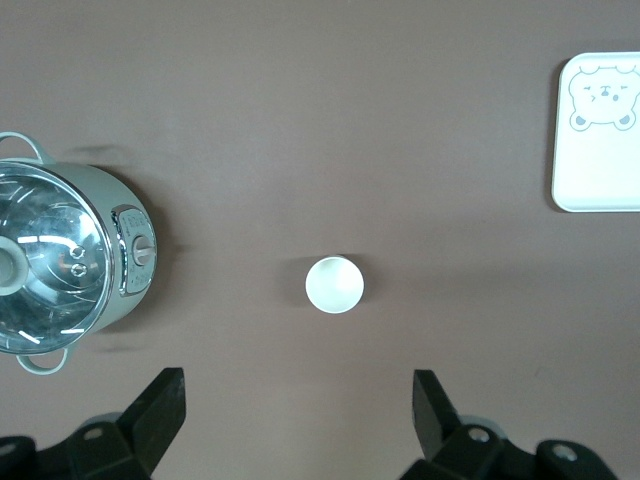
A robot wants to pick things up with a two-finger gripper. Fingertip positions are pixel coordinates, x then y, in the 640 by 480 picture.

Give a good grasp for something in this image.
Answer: [[302, 280], [366, 280]]

